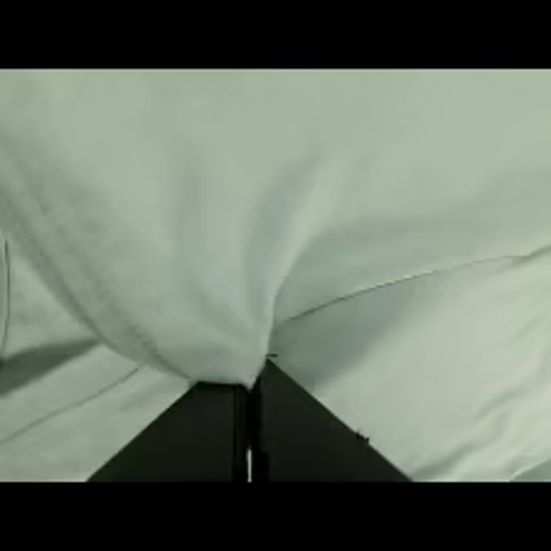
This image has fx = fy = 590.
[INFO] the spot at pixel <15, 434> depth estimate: 21.7 centimetres
